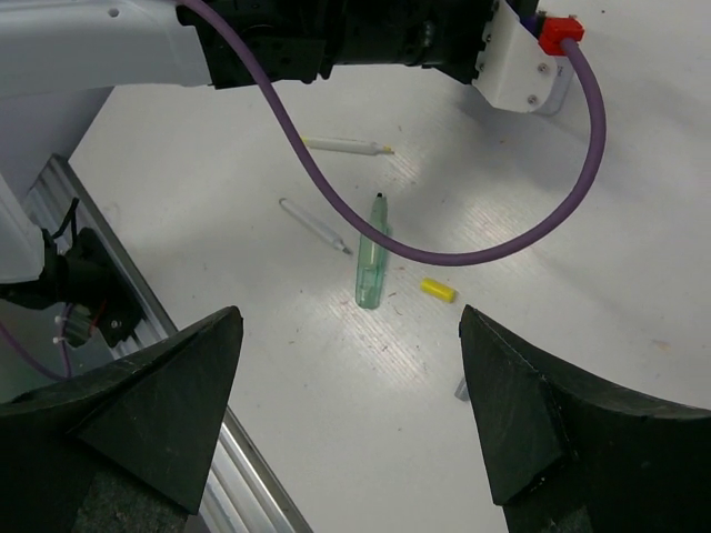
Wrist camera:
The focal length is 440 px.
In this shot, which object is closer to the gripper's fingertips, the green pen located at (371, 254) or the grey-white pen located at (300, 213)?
green pen
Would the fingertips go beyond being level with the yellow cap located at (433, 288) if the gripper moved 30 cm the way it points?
Yes.
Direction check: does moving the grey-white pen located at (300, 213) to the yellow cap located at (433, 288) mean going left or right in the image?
right
